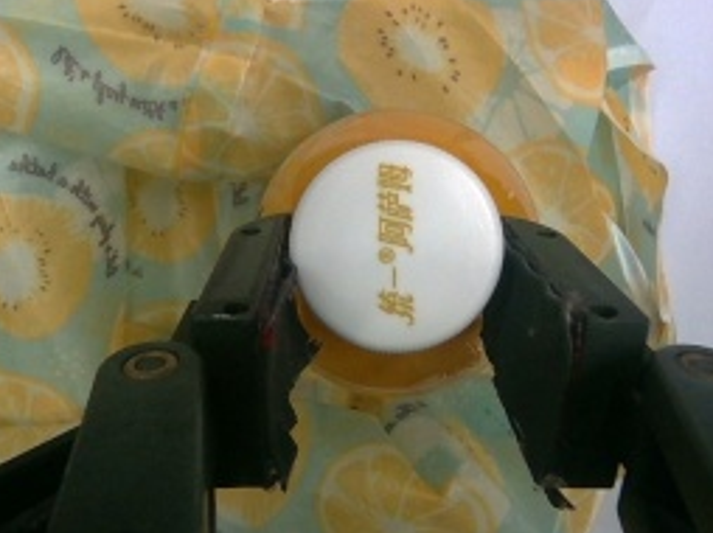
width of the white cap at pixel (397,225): 3cm.
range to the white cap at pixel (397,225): 9cm.
